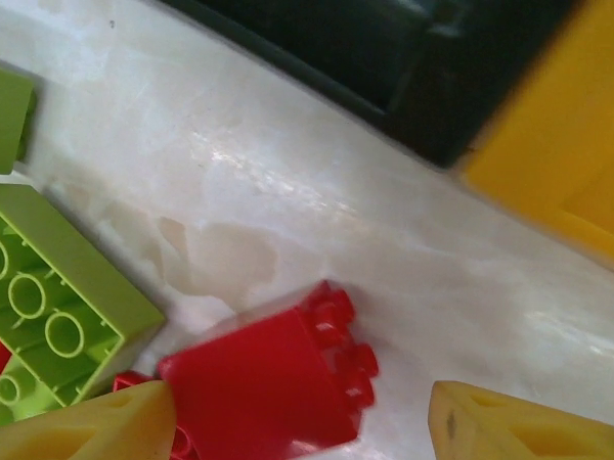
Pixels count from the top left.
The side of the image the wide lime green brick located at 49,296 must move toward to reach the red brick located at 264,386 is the right.
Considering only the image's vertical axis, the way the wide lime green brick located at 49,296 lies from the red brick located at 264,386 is up.
